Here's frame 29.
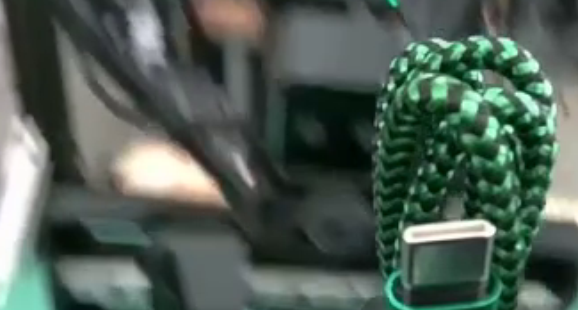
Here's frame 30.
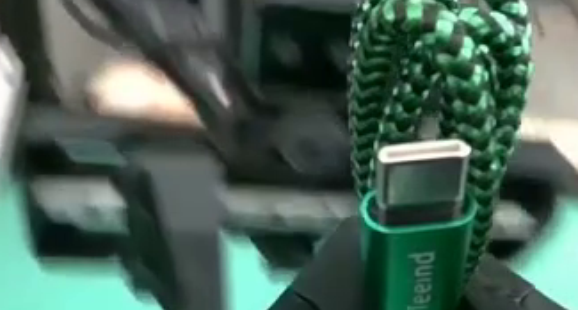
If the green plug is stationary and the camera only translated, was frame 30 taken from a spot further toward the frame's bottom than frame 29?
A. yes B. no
A.
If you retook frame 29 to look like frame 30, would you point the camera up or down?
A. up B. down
B.
